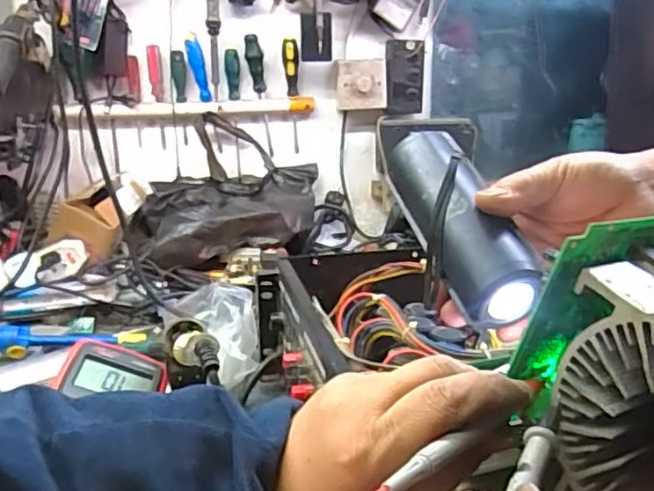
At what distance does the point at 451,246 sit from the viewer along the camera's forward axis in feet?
1.29

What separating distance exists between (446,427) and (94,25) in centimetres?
98.4

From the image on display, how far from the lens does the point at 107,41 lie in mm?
1079

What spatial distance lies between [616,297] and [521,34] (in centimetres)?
105.8

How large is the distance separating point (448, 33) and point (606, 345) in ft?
3.32

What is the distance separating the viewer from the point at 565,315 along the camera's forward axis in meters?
0.31

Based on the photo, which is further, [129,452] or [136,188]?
[136,188]

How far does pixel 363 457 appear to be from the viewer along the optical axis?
0.843 ft

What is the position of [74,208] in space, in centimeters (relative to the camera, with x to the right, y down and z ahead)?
(-38.2, -5.5, 96.9)

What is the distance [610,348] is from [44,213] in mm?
1012

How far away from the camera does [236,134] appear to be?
1146 mm

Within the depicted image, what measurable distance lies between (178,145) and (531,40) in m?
0.69

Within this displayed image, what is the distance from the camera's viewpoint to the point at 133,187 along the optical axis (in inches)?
43.31

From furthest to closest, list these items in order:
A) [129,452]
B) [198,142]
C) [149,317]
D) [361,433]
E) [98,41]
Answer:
[198,142]
[98,41]
[149,317]
[129,452]
[361,433]

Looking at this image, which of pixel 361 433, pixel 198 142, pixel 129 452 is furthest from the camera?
pixel 198 142

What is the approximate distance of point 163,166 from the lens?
3.809ft

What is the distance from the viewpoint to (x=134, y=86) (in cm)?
111.8

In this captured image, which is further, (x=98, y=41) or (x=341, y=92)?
(x=341, y=92)

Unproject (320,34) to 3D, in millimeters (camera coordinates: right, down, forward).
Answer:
(-11, -350, 1047)

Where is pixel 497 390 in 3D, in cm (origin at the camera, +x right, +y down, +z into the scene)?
(7.4, 6.3, 27.0)

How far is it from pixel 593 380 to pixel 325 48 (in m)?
0.90

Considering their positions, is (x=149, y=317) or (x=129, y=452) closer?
(x=129, y=452)

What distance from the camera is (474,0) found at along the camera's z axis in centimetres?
120.8
